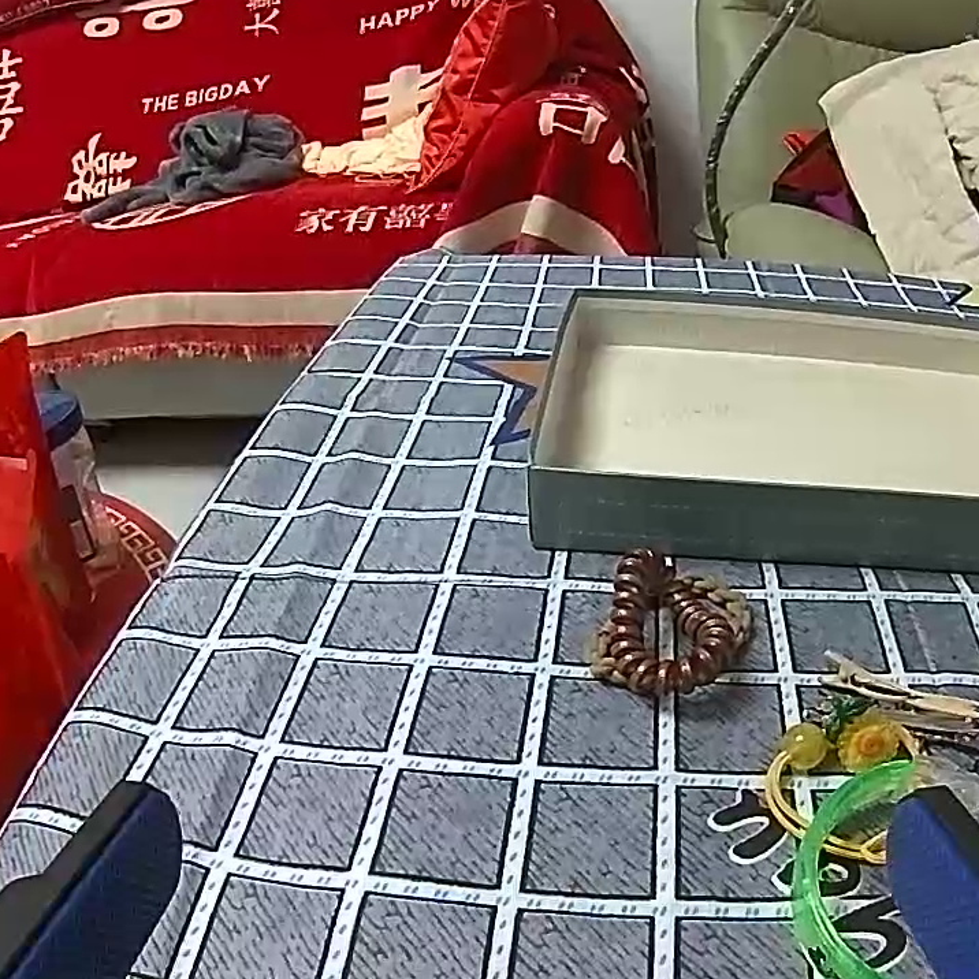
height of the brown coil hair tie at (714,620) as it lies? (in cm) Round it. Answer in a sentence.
I'd say 2 cm.

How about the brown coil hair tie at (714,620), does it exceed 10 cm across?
No

